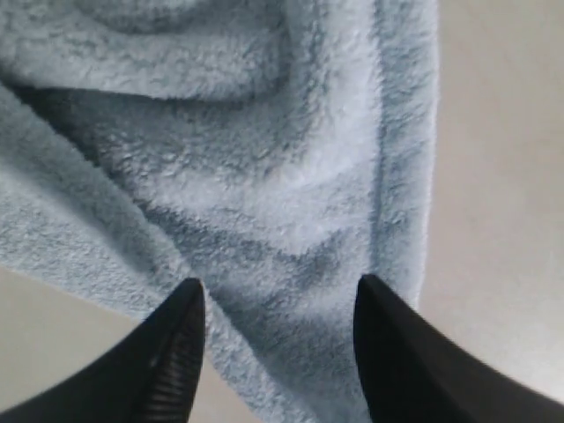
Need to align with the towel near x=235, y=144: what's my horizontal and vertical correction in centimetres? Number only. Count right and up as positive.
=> [-1.3, 3.8]
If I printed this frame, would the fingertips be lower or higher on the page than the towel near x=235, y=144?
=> lower
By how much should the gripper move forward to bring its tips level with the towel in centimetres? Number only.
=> 3.5
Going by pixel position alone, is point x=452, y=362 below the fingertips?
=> yes
